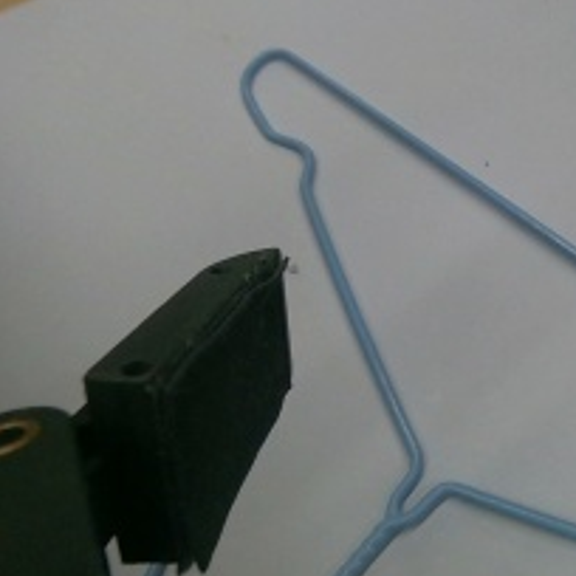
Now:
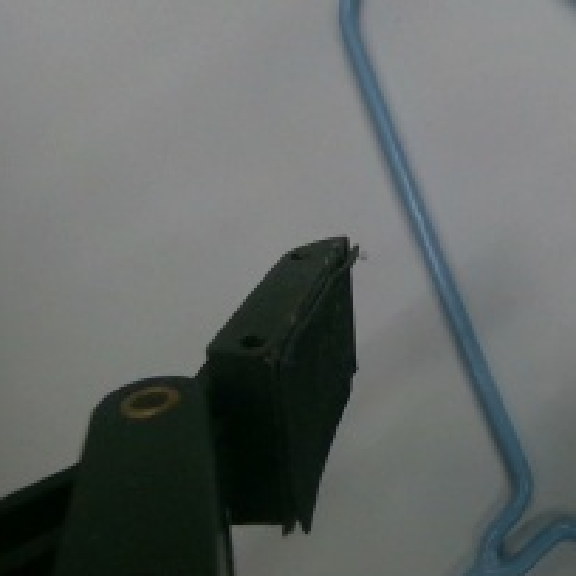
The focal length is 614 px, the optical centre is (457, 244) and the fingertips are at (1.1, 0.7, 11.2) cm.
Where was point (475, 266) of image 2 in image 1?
[397, 317]
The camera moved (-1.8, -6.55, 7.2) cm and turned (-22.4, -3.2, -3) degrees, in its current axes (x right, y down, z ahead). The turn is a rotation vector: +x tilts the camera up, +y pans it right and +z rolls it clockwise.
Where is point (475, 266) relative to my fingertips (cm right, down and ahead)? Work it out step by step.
Same point in image 1: (397, 317)
Lens distortion: small
With the camera's turn undone = (397, 317) rotated by (22.4, 3.2, 3) degrees = (433, 70)
Disparity in y = 70 − 266 = -196 px
Pixels from centre = 70 − 244 = -174 px
Depth = (focal length × move down − pixels from centre × move ahead) ÷ disparity = (614 × (-6.55) − (-174) × 7.2) ÷ (-196) = (-4021.7 − (-1252.8)) ÷ (-196) = -2768.9 ÷ (-196) = 14.1 cm
Right of the camera = (x − centre x) × depth ÷ focal length = (475 − 457) × 14.1 ÷ 614 = 0.4 cm
Down from the camera = (y − centre y) × depth ÷ focal length = (266 − 244) × 14.1 ÷ 614 = 0.5 cm
Offset = (right, down, depth) − fingertips = (0.4, 0.5, 14.1) − (1.1, 0.7, 11.2) = (-0.7, -0.2, 2.9) cm
If I closed now, would that point be between the fingertips? no
